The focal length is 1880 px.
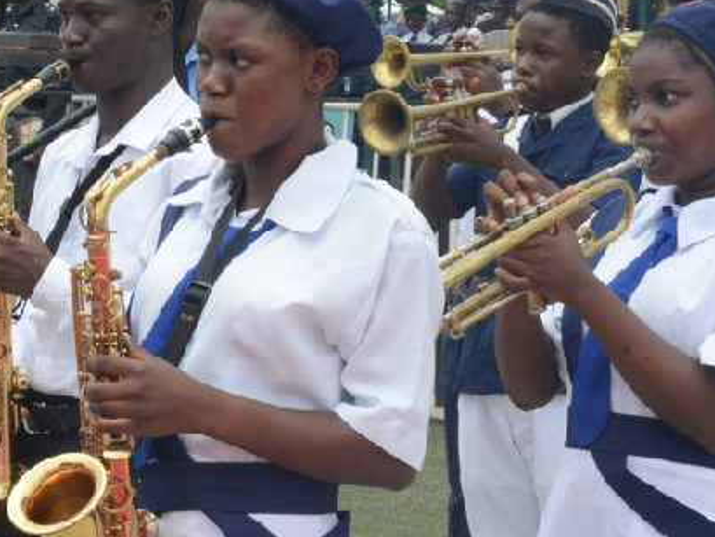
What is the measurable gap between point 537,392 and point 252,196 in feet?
3.09

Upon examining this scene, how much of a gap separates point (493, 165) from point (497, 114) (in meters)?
0.77

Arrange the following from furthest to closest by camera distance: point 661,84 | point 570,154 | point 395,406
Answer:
point 570,154 > point 661,84 > point 395,406

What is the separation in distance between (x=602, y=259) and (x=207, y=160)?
884 millimetres

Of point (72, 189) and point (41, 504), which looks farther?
point (72, 189)

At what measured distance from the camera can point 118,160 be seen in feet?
13.1

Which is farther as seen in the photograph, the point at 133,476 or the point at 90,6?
the point at 90,6

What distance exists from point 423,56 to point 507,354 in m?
1.85

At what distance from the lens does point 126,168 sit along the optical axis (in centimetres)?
349

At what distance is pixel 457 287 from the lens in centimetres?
429

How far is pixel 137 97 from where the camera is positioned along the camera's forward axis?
13.3 ft

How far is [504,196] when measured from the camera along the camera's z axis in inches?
139

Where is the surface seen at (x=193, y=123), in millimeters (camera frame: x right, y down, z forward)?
(-302, -267, 3438)

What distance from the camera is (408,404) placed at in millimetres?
3072

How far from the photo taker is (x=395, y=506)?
853 cm

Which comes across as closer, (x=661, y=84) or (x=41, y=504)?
(x=41, y=504)

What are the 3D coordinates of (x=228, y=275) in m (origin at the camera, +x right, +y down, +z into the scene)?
(-0.21, 0.01, 3.11)

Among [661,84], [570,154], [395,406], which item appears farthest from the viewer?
[570,154]

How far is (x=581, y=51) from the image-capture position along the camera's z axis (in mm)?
5380

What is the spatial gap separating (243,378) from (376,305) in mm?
249

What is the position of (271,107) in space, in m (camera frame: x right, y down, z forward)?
(-0.14, -0.27, 3.18)

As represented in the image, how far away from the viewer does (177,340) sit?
313cm

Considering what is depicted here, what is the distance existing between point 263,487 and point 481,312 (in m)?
1.22
